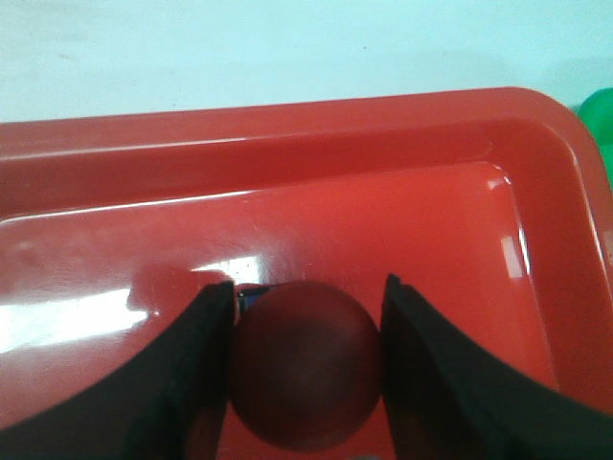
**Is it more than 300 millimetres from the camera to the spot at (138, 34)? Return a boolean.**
false

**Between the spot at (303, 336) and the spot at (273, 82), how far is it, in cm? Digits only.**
13.3

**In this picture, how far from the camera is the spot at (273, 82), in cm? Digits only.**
20.8

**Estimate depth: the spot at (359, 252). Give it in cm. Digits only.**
20.4

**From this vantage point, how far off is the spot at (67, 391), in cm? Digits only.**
16.9

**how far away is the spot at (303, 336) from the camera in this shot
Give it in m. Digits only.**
0.107

